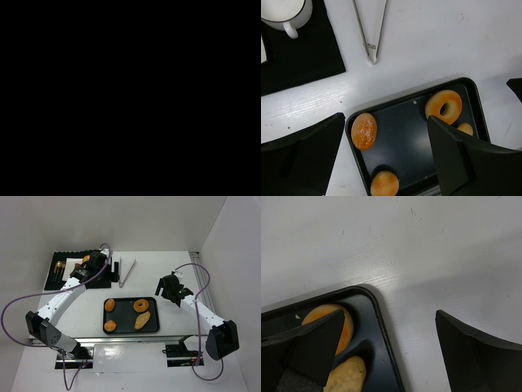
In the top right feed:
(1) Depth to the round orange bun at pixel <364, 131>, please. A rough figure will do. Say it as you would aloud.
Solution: Thirty-three centimetres.
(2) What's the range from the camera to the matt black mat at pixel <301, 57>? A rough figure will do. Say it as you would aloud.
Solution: Thirty-four centimetres.
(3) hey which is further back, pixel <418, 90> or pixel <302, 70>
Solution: Pixel <418, 90>.
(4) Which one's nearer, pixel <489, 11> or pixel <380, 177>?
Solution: Pixel <380, 177>.
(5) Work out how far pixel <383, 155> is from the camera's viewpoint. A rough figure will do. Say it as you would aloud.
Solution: Thirty-nine centimetres.
